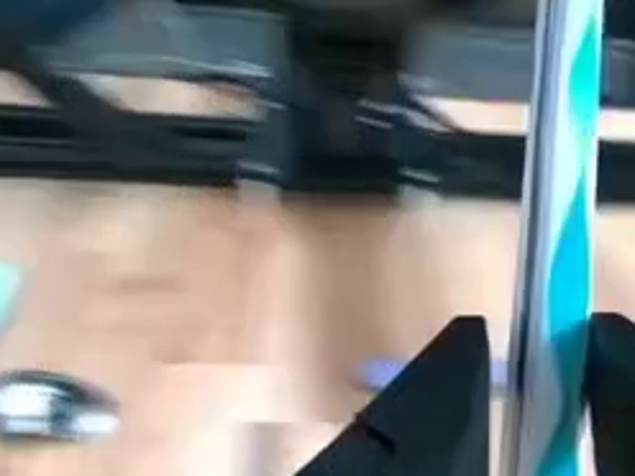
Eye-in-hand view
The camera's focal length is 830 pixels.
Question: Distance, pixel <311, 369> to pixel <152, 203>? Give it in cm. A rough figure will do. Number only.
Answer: 19

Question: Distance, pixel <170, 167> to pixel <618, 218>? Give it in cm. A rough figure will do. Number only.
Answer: 31

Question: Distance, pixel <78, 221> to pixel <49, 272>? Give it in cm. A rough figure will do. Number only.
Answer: 6

